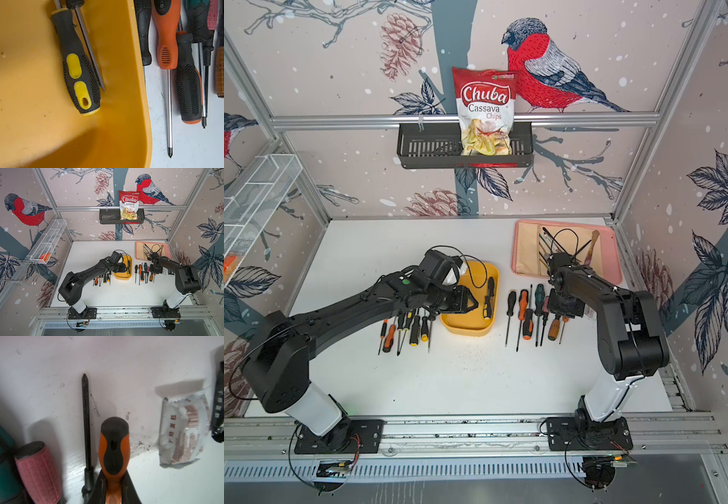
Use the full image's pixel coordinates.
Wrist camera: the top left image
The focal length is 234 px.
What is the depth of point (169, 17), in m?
0.24
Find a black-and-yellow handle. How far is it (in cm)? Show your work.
Position in the image: (79, 72)
Opposite edges: (63, 66), (87, 57)
Size in the image = sqrt((87 - 63)**2 + (66 - 57)**2) = 26 px
True size ~ 2.1 cm
Distance from the camera = focal length * true size / size in the image = 234 * 2.1 / 26 = 18.9 cm
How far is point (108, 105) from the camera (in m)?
0.21
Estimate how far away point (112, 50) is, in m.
0.19
